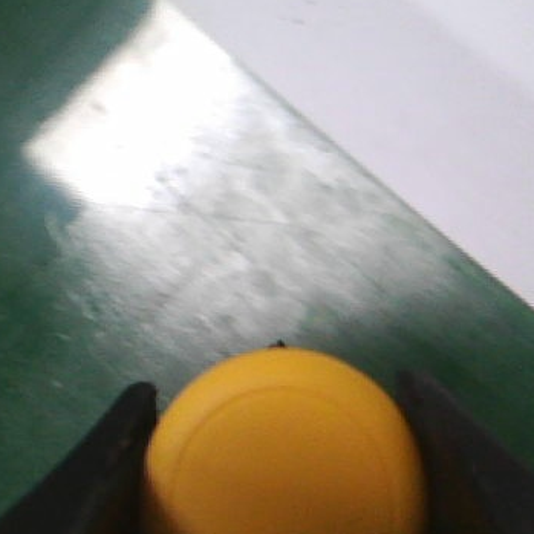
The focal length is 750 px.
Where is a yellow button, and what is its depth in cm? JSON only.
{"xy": [285, 481], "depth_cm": 9.3}
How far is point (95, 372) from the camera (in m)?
0.19
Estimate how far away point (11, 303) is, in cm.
19.3
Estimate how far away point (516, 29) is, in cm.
27.0
